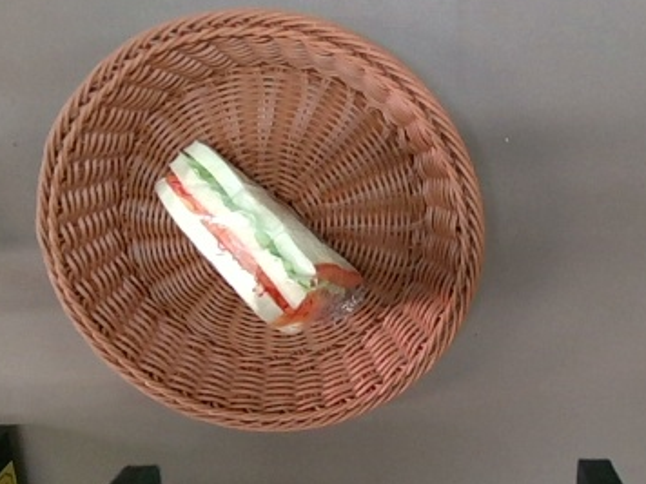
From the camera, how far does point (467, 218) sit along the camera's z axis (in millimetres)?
460

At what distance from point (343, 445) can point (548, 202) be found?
259 mm

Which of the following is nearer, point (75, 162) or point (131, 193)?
point (75, 162)

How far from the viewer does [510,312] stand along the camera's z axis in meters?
0.54

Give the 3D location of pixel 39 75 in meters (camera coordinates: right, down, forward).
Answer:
(-0.198, -0.118, 0.521)

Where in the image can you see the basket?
[195, 396]

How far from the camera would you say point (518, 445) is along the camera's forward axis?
56.9 cm

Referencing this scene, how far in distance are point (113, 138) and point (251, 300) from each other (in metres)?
0.16

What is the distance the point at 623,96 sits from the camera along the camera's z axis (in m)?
0.48

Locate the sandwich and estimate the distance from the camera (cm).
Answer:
[258,238], 43.4 cm

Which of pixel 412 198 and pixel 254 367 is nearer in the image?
pixel 412 198

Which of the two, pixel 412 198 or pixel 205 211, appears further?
pixel 412 198

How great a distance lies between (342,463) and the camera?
1.942ft

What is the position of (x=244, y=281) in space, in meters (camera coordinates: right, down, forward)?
(-0.046, 0.023, 0.430)

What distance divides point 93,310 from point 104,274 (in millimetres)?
27

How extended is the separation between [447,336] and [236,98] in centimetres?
22.1

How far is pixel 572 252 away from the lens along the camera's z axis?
515mm

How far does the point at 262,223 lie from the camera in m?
0.44

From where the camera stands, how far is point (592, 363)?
0.54m
